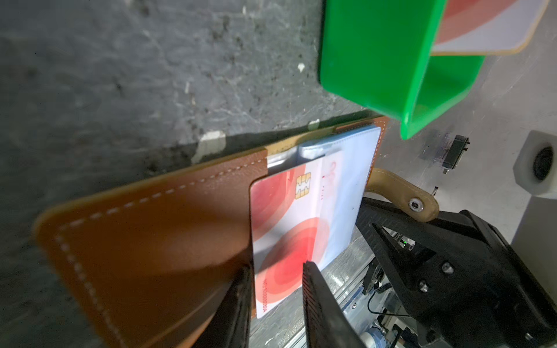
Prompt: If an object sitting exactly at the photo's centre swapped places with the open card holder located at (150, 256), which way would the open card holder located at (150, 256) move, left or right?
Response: right

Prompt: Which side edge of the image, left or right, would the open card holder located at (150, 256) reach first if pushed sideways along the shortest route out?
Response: left

